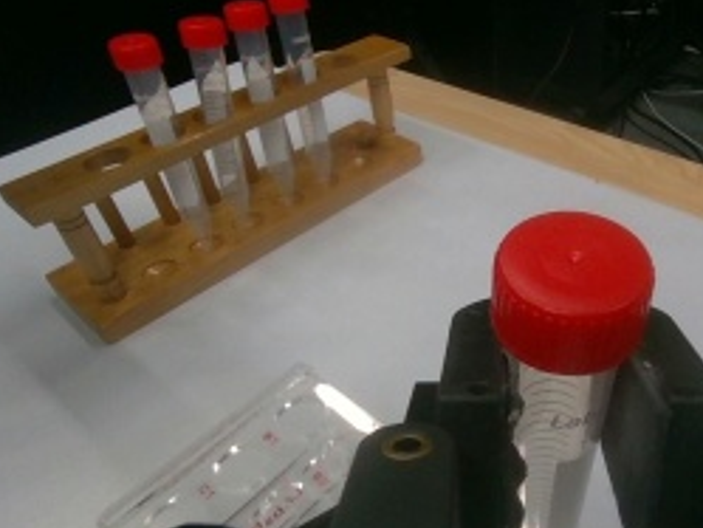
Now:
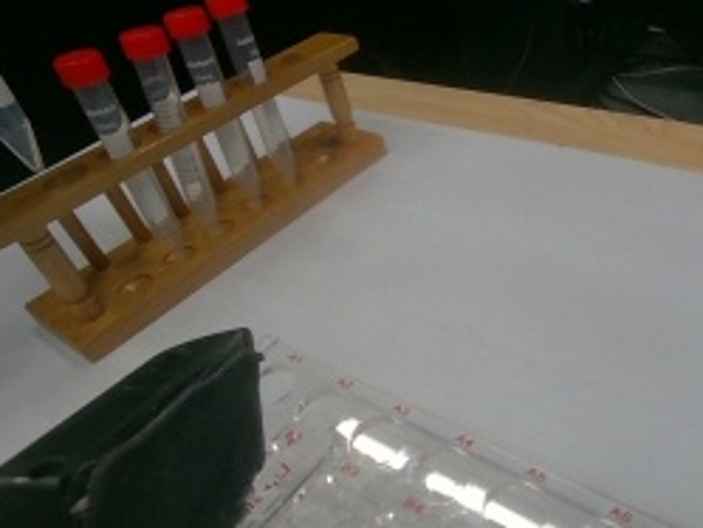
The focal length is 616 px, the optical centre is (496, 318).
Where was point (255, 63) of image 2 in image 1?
[307, 62]
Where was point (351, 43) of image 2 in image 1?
[404, 52]
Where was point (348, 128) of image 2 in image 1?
[388, 133]
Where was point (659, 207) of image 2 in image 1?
[689, 261]
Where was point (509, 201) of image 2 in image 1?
hidden
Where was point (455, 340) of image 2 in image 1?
hidden
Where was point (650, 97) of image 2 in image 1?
[678, 118]
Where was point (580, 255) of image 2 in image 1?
hidden
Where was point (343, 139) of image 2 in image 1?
[380, 143]
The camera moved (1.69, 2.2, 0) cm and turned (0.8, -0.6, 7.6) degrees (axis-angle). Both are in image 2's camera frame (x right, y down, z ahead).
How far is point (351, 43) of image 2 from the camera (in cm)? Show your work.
In image 1: (404, 52)
Lens distortion: small
With the camera's turn undone = (404, 52) rotated by (-0.8, 0.6, -7.6) degrees = (378, 77)
Disparity in y = 77 - 43 = 34 px
Pixels from centre = 77 - 318 = -241 px
Depth = (focal length * move down - pixels from centre * move ahead) / disparity = (616 * 2.2 - (-241) * 0) / 34 = (1355.2 - 0) / 34 = 1355.2 / 34 = 39.9 cm
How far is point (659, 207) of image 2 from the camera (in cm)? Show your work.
In image 1: (689, 261)
Lens distortion: small
With the camera's turn undone = (689, 261) rotated by (-0.8, 0.6, -7.6) degrees = (687, 244)
Disparity in y = 244 - 207 = 37 px
Pixels from centre = 244 - 318 = -74 px
Depth = (focal length * move down - pixels from centre * move ahead) / disparity = (616 * 2.2 - (-74) * 0) / 37 = (1355.2 - 0) / 37 = 1355.2 / 37 = 36.6 cm
